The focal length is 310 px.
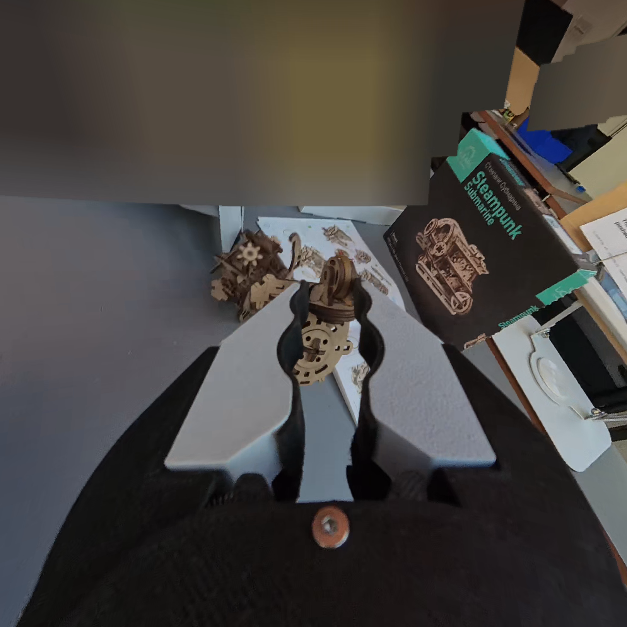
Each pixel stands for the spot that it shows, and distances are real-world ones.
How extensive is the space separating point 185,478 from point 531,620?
0.06 m

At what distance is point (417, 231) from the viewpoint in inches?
15.30

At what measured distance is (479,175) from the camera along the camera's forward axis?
1.021 ft

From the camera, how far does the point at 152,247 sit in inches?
10.85

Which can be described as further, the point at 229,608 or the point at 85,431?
the point at 85,431

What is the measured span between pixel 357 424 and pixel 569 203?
184.7 centimetres

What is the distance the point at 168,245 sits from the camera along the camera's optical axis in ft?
0.93

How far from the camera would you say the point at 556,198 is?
4.554ft

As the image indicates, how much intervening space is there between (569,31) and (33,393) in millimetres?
6010

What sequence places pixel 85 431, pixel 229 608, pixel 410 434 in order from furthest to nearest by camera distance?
pixel 85 431
pixel 410 434
pixel 229 608

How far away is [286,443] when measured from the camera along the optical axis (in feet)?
0.24

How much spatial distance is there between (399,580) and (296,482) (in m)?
0.20

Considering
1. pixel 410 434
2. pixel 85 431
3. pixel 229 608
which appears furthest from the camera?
pixel 85 431

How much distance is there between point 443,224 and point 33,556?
0.41m

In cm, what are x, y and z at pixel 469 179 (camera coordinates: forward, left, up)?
(32.0, -16.9, 14.5)

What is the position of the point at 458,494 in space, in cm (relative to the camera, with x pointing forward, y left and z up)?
(5.7, -2.7, -3.4)

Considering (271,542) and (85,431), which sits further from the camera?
(85,431)

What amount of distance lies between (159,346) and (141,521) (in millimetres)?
197

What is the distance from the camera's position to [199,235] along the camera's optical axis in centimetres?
30.5

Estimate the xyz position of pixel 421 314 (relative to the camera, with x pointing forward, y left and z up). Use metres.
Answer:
(0.387, -0.140, 0.000)

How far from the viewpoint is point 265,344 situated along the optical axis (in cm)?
9.6

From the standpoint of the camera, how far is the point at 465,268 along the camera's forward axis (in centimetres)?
32.8
